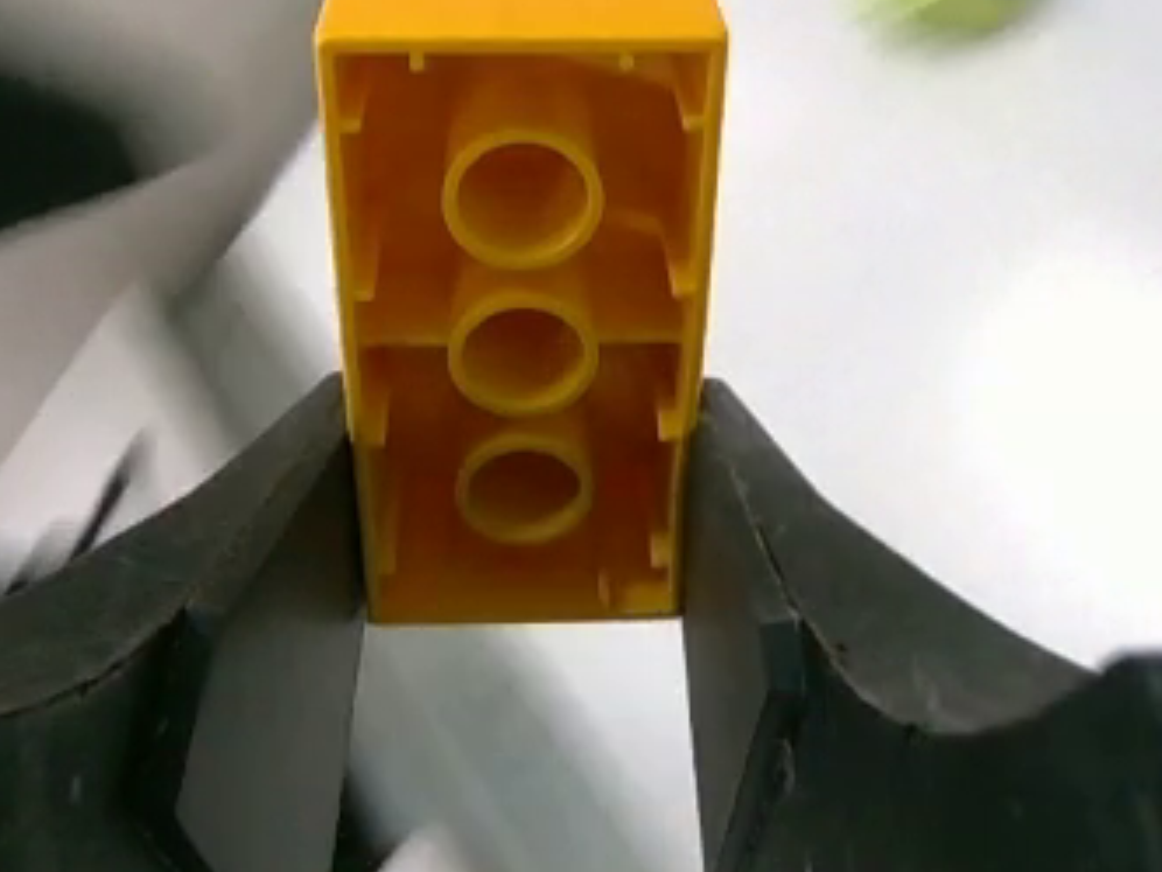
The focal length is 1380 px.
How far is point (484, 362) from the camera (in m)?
0.120
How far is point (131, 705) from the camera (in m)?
0.071
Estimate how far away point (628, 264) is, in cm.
11.8
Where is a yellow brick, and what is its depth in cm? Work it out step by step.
Pixel: (523, 278)
Endpoints: (334, 287), (708, 287)
Apparent span = 708 - 334 = 374 px
Actual span ≈ 3.1 cm
Depth = focal length · actual span / apparent span = 1380 · 3.1 / 374 = 11.4 cm
